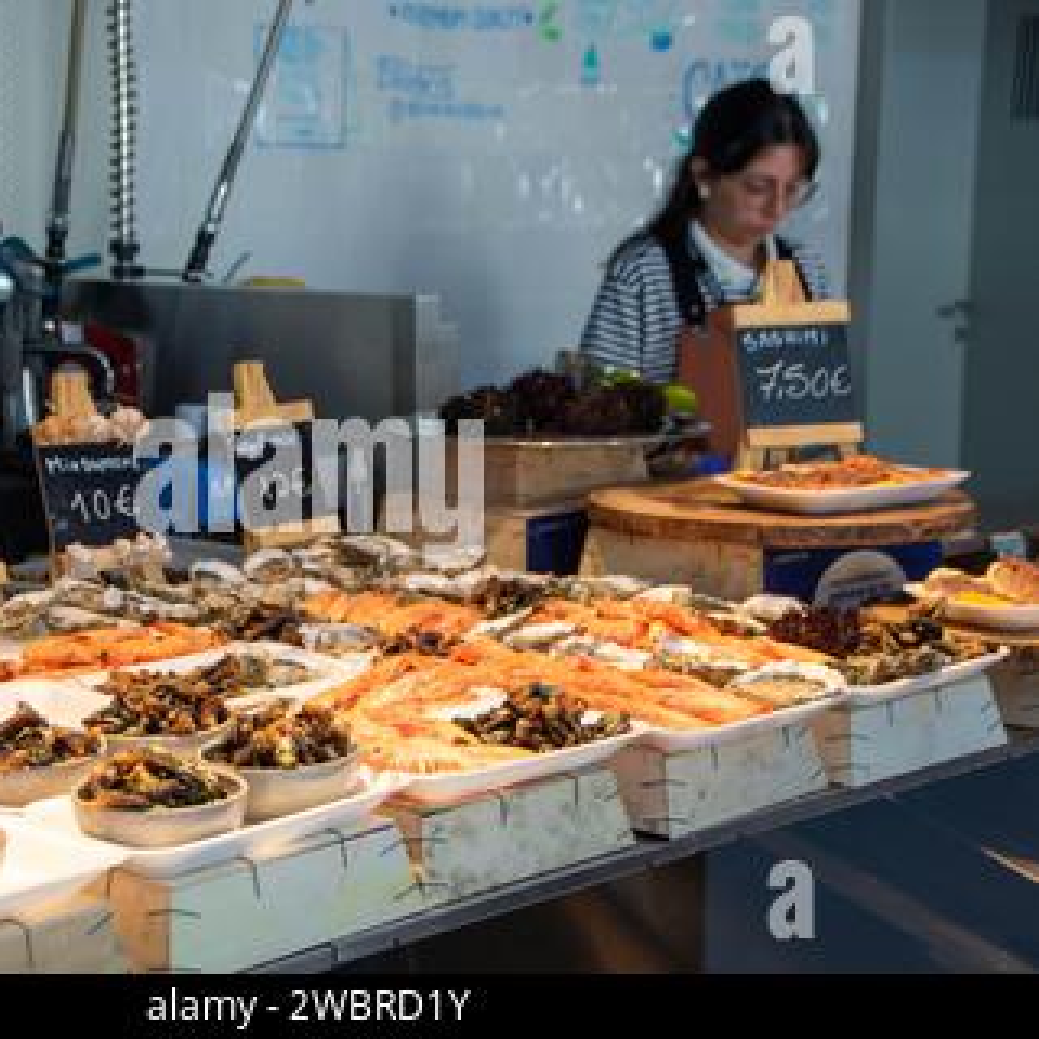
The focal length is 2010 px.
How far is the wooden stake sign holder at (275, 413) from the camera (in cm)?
369.9
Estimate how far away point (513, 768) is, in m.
2.340
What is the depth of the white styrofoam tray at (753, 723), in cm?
254.7
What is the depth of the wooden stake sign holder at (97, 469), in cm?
342.0
